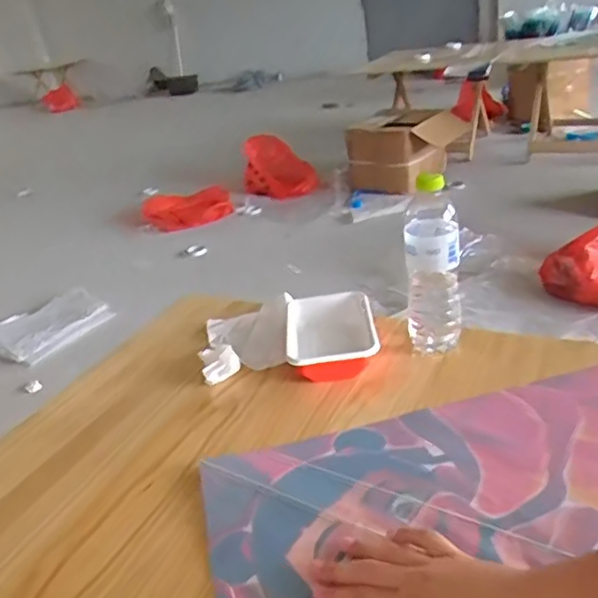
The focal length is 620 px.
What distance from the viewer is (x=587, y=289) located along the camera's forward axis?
187.0 cm

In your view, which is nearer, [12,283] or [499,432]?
[499,432]

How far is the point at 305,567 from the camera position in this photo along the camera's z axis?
1.814 ft

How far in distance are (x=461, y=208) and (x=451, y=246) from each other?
2.068 m

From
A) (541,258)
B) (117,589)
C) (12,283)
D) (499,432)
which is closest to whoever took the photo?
(117,589)

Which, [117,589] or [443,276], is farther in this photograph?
[443,276]

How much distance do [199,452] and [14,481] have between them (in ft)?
0.720

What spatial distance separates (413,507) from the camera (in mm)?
606

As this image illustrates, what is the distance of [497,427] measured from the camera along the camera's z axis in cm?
69.1

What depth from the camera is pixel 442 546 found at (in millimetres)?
516

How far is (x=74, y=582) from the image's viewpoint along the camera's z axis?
0.580 metres

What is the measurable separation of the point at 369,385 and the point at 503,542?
28.4 cm

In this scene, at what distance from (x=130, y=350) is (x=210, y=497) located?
450 millimetres

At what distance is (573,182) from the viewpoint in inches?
103.79

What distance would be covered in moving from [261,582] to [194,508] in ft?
0.371

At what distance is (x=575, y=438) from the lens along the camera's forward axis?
673 mm

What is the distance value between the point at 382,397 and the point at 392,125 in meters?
2.157

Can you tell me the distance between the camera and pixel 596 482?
0.620m

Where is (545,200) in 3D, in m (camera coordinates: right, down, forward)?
(1.049, -0.421, 2.640)

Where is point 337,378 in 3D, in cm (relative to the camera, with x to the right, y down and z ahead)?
(5.1, 10.4, 81.0)

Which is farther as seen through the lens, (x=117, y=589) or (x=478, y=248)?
(x=478, y=248)

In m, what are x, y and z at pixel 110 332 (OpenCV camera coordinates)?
(-0.725, 0.130, 2.383)

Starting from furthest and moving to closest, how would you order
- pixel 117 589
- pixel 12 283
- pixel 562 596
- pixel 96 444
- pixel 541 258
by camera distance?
1. pixel 12 283
2. pixel 541 258
3. pixel 96 444
4. pixel 117 589
5. pixel 562 596
